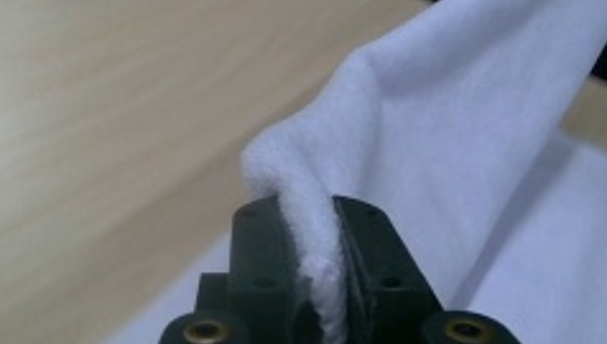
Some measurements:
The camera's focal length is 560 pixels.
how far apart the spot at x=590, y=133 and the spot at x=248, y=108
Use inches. approximately 9.9 in
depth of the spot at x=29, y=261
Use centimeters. approximately 23.6 cm
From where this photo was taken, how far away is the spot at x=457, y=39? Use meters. approximately 0.241 m
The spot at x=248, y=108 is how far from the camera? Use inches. approximately 14.1 in
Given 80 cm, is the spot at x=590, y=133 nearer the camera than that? yes
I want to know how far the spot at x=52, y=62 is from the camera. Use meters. approximately 0.352 m
